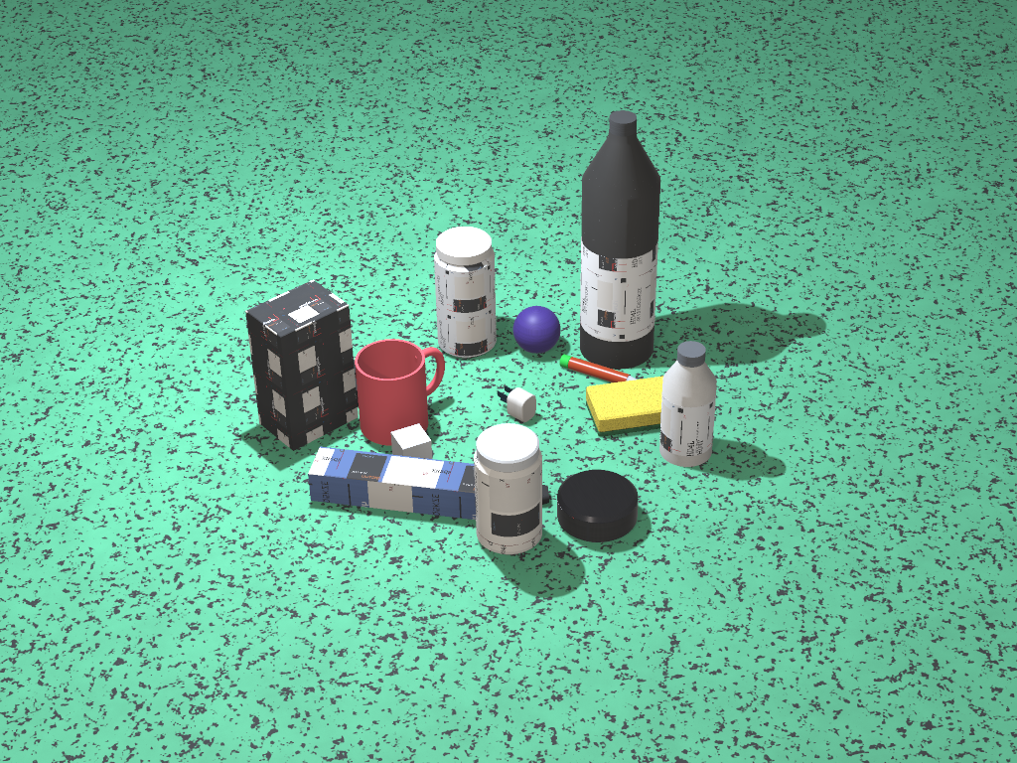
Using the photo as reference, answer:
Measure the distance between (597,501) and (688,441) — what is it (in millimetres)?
141

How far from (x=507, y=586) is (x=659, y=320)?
1.645 ft

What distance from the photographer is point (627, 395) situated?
201.4 cm

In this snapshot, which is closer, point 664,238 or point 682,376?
point 682,376

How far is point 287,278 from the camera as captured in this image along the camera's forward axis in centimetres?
226.2

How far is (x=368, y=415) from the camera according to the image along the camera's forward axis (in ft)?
6.48

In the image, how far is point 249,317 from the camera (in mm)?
1929

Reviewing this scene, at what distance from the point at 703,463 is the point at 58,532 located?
69.8 centimetres

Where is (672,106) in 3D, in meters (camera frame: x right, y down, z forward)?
(0.241, -0.402, 2.609)

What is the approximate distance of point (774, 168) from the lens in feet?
8.08

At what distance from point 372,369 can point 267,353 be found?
0.13 meters

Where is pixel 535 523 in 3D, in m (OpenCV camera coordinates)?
(0.028, 0.145, 1.829)

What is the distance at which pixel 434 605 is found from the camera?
5.863 feet

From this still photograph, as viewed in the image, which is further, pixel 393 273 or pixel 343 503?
pixel 393 273

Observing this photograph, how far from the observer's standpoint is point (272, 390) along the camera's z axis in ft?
6.43

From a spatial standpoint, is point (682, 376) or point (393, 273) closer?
point (682, 376)

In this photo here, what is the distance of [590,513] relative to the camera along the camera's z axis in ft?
6.04

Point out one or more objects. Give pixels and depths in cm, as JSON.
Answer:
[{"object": "jar", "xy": [508, 489], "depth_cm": 178.4}, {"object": "sponge", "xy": [626, 405], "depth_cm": 200.0}]
